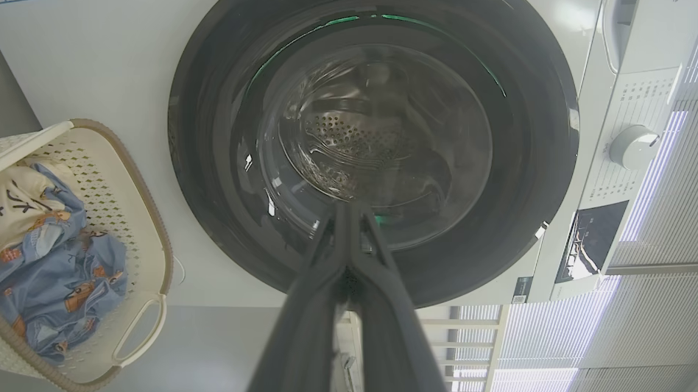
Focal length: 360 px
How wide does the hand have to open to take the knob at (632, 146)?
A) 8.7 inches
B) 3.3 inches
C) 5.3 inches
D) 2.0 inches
D)
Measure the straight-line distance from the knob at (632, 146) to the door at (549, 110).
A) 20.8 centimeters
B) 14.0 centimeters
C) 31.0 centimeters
B)
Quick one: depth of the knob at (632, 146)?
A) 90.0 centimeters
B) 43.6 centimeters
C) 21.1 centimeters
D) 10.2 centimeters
B)
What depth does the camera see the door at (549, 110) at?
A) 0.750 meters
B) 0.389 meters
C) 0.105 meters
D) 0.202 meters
B)
